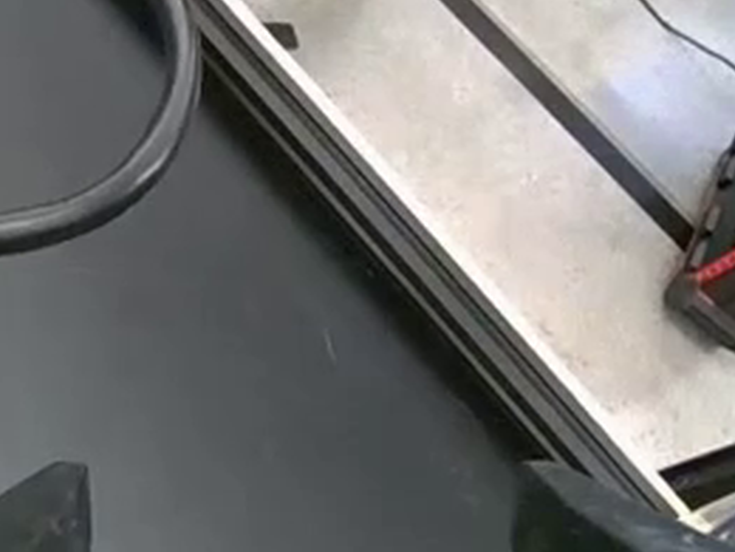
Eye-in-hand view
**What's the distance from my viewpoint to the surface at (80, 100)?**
34.4 cm

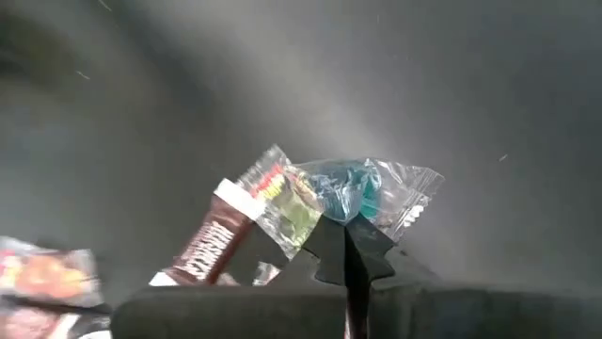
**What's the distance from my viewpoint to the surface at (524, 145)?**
17.5 cm

